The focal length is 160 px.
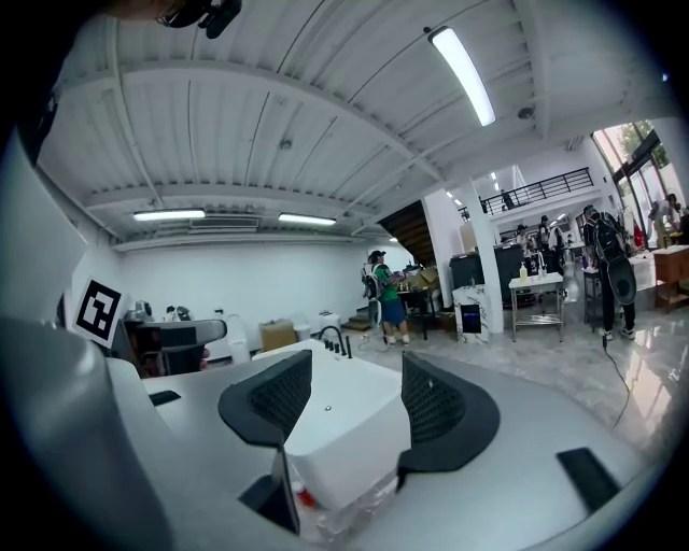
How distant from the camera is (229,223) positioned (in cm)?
253.4

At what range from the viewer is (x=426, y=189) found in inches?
106.34

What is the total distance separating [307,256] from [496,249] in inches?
164.29

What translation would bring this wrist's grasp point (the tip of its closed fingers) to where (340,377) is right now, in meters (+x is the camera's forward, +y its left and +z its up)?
(0.875, 0.076, -0.633)

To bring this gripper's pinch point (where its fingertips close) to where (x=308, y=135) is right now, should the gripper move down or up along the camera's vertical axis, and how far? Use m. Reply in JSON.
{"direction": "up", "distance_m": 1.656}

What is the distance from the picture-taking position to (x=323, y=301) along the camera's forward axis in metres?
4.343

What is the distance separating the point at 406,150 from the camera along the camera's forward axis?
1718mm

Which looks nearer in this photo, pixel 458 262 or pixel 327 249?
pixel 458 262

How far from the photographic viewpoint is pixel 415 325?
3210 millimetres

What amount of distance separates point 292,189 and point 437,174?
2471mm

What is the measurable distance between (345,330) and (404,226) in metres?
3.218

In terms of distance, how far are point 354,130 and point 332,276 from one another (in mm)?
3609

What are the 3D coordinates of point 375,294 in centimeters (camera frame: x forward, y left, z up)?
(248.4, -34.0, -30.5)

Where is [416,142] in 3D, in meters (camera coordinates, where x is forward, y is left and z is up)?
(1.792, -0.863, 1.815)

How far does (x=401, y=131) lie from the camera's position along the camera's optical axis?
1.603 metres

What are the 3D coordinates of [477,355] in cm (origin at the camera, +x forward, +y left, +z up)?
(162.3, -155.5, -101.7)

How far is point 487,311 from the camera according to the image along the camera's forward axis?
5.914 ft

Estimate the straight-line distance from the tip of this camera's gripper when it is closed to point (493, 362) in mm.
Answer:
2256

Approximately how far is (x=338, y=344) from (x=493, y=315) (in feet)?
7.884

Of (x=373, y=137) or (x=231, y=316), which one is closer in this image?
(x=373, y=137)

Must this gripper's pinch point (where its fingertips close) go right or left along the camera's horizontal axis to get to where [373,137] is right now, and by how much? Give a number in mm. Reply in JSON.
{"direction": "right", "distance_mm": 254}

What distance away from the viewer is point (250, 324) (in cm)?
312.5

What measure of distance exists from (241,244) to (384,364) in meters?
3.746

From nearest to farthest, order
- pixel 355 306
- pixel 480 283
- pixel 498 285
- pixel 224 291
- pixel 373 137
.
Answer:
pixel 373 137 → pixel 498 285 → pixel 480 283 → pixel 224 291 → pixel 355 306

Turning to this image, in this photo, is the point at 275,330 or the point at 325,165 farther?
the point at 275,330

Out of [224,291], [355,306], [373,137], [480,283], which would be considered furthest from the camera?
[355,306]

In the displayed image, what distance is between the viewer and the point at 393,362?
2065 millimetres
